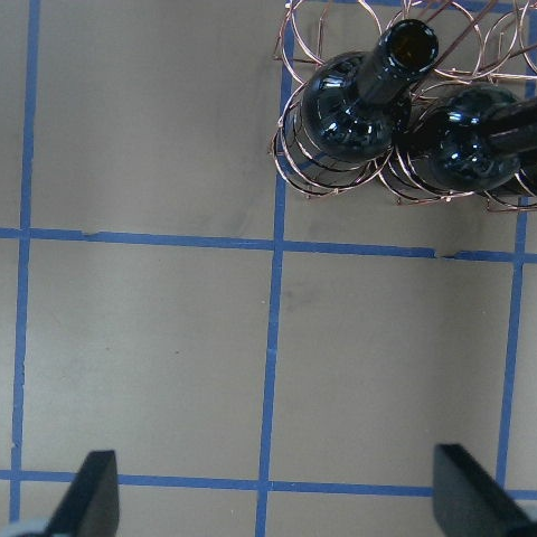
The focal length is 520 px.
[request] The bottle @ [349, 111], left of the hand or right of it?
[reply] right
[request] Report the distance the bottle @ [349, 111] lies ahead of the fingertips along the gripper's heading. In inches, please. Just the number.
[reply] 6.7
